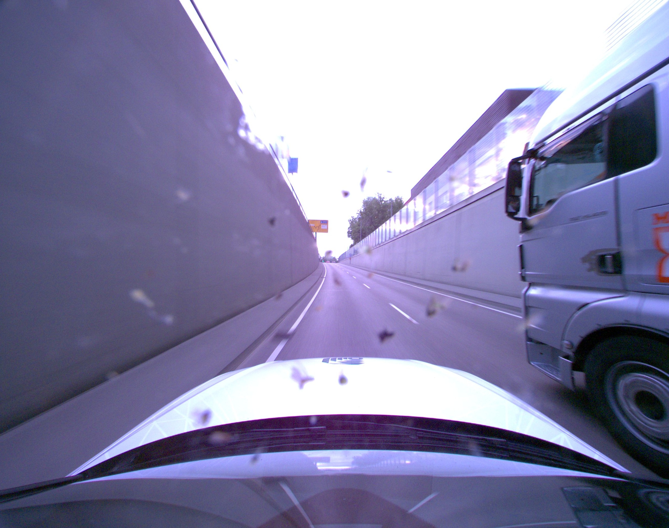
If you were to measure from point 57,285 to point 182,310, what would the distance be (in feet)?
6.56

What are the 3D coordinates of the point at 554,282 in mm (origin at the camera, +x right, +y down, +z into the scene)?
(2225, 205, 2593)

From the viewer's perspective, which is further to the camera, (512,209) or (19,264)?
(512,209)

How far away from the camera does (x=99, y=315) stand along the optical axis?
2781mm

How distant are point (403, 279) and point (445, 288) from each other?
314 inches

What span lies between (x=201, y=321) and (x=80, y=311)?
7.81 ft

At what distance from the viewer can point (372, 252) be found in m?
44.0

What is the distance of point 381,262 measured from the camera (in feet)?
119

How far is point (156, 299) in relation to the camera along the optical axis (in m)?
3.66

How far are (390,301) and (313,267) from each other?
74.2ft

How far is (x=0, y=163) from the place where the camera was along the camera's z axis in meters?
2.00

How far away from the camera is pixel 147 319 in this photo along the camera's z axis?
3478mm

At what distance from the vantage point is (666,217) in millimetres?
1696

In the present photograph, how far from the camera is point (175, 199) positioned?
4128mm

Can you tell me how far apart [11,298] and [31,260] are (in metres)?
0.34

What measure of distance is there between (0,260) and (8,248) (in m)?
0.11

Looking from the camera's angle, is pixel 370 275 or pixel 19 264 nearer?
pixel 19 264

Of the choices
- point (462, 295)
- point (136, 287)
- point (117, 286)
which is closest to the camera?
point (117, 286)

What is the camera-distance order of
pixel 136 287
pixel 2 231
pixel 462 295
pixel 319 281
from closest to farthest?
pixel 2 231
pixel 136 287
pixel 462 295
pixel 319 281

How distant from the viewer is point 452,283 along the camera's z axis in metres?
14.9

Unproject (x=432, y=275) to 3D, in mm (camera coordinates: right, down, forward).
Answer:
(6641, 942, 17839)

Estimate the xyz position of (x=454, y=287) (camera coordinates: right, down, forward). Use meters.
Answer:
(6.70, 1.43, 14.57)

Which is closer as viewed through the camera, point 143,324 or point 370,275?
point 143,324
